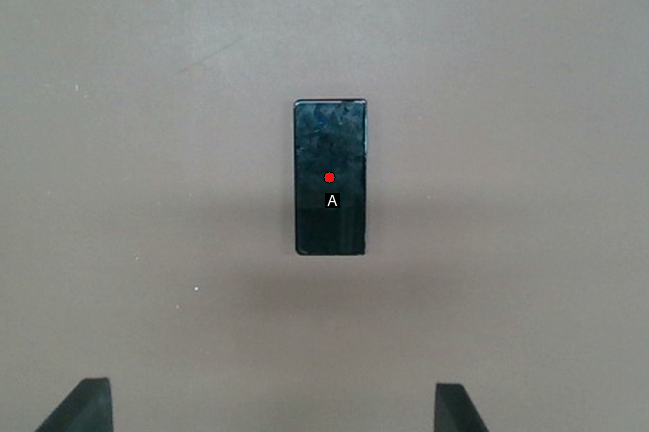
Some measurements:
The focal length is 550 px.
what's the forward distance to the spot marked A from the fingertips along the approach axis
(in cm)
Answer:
39.0 centimeters
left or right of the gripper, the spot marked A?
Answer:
right
